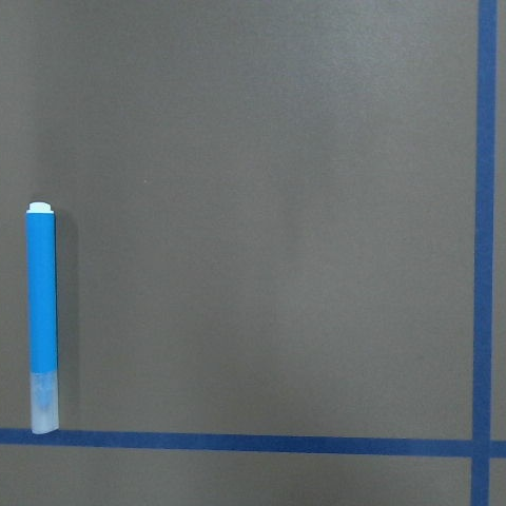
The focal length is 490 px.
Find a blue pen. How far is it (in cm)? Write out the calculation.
Pixel: (39, 215)
Edges: (40, 202), (45, 432)
Apparent size = sqrt((45 - 40)**2 + (432 - 202)**2) = 230 px
True size ~ 13.4 cm
Distance from the camera = focal length * true size / apparent size = 490 * 13.4 / 230 = 28.5 cm
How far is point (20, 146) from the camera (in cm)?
29.2
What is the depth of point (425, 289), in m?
0.278
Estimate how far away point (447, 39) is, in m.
0.273
